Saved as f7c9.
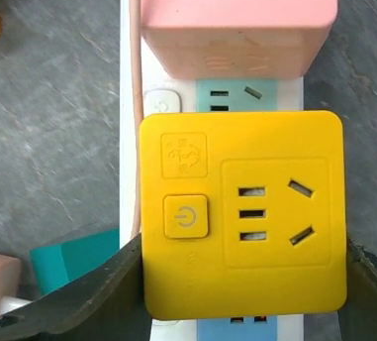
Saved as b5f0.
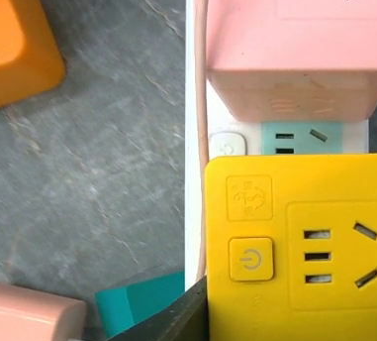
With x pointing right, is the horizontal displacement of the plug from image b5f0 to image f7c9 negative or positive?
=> negative
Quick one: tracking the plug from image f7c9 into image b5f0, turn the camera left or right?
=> right
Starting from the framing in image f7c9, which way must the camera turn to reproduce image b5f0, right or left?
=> left
